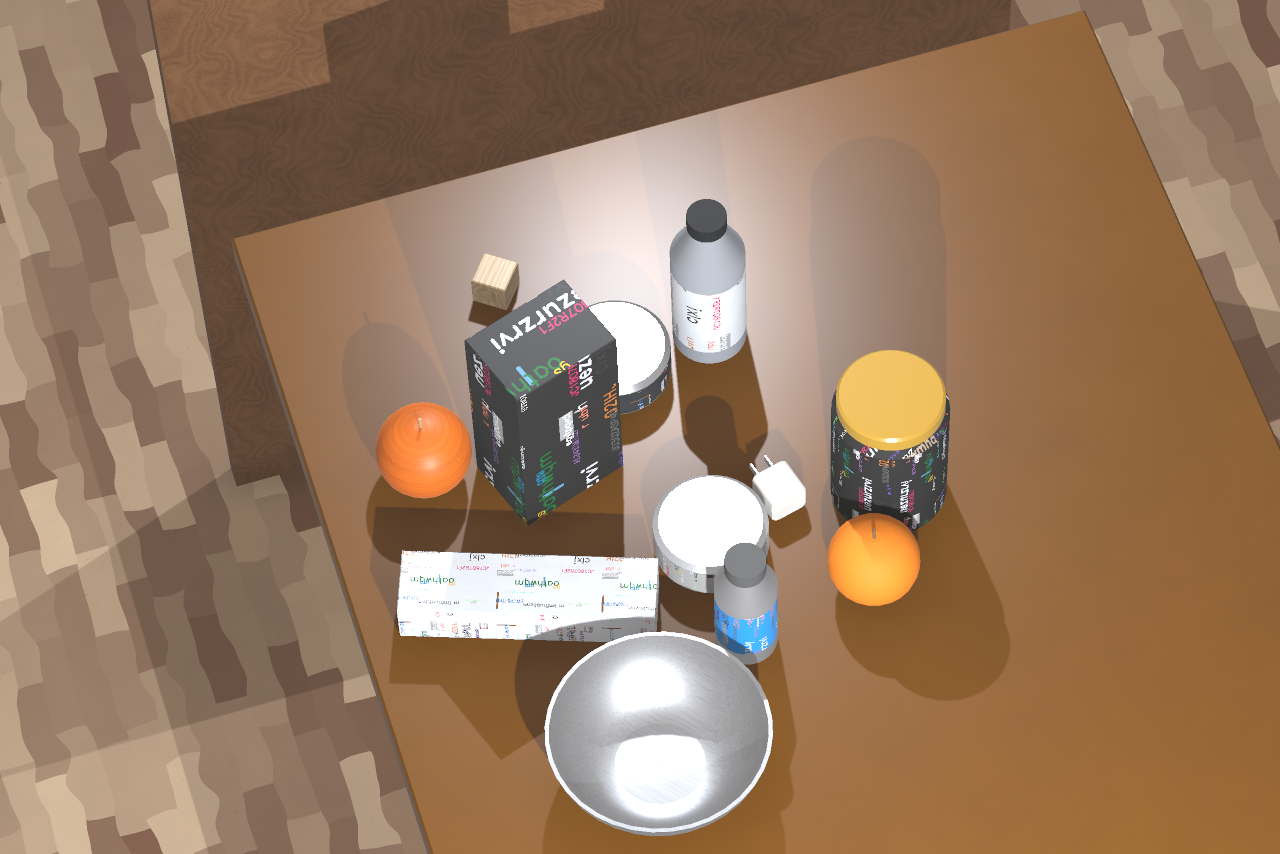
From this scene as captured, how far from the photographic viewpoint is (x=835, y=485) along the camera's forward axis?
3.740m

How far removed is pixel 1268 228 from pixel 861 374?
1080mm

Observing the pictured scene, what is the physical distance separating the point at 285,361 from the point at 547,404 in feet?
0.933

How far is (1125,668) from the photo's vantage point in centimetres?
369.1

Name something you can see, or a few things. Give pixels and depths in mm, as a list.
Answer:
- bottle (746, 604): 3633 mm

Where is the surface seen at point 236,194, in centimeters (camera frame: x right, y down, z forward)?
(-33.1, -19.1, 418.0)

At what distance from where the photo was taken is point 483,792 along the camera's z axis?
11.977 ft

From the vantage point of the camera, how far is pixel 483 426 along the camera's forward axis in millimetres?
3725

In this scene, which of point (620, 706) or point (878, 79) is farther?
point (878, 79)

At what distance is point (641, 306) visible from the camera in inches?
150.82

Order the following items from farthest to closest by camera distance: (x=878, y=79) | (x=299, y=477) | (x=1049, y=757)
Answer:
(x=299, y=477), (x=878, y=79), (x=1049, y=757)

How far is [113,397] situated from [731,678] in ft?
3.636

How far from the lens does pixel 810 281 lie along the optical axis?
387.7cm

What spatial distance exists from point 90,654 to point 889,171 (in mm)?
941

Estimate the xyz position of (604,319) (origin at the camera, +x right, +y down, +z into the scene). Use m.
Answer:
(-0.027, -0.081, 3.822)

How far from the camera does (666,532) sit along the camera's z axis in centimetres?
372.1

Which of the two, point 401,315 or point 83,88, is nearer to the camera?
point 401,315

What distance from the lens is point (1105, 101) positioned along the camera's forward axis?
12.989ft
